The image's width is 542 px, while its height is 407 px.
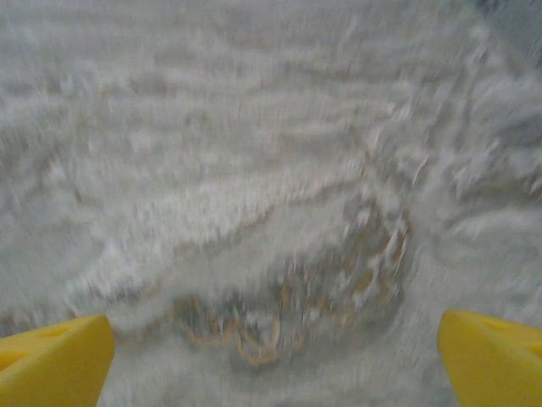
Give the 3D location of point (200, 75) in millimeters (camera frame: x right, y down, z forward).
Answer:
(-52, -92, 236)

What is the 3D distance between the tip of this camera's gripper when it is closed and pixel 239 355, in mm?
47

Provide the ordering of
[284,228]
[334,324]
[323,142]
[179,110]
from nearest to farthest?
[334,324], [284,228], [323,142], [179,110]

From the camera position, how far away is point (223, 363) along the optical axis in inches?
5.07

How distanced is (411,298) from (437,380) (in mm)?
31

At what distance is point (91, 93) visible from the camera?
0.23 meters

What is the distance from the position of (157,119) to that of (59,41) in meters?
0.14

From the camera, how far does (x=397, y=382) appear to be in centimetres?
12.3

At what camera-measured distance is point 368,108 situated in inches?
8.32

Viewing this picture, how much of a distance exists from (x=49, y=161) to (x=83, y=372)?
0.15 meters

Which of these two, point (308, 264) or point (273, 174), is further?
point (273, 174)

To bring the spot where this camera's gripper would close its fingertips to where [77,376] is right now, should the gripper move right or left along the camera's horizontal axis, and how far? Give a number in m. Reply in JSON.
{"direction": "left", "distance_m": 0.048}

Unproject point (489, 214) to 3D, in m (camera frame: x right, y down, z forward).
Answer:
(0.109, 0.005, 0.164)

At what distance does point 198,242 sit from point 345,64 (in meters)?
0.17

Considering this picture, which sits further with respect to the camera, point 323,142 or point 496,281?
point 323,142

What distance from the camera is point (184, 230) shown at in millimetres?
164

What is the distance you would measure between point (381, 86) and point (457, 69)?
6.0cm

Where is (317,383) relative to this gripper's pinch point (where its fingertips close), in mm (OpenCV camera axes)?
(16, 32, 31)

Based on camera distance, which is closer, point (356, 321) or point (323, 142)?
point (356, 321)

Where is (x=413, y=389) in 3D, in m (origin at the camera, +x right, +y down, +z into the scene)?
(0.053, 0.069, 0.122)

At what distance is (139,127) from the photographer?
20.7 cm

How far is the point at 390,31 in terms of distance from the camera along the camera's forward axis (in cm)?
26.4

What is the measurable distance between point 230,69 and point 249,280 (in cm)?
16.2

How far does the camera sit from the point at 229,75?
0.23 m

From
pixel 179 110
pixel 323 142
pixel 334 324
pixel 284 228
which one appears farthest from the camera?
pixel 179 110

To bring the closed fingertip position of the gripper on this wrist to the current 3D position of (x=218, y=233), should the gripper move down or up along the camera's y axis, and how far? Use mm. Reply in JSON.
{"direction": "up", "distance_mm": 21}

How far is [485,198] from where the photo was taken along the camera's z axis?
0.17 metres
